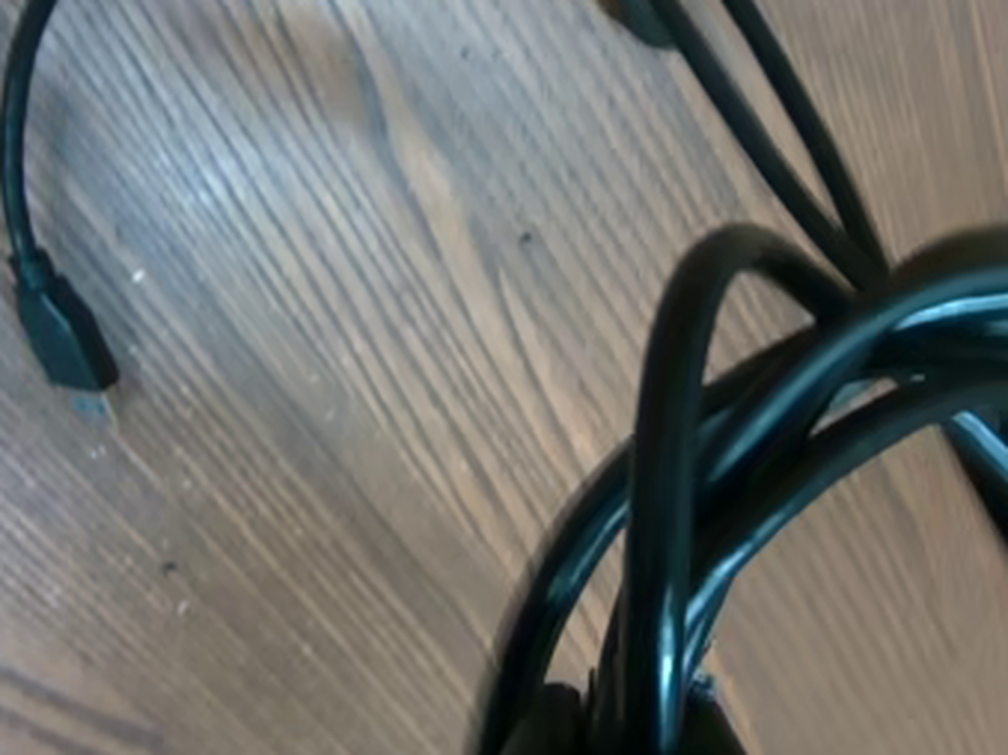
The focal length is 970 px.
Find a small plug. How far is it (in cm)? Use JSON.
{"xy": [55, 313], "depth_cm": 23.1}
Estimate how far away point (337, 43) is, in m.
0.250
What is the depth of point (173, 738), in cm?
28.9
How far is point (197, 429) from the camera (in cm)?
26.3
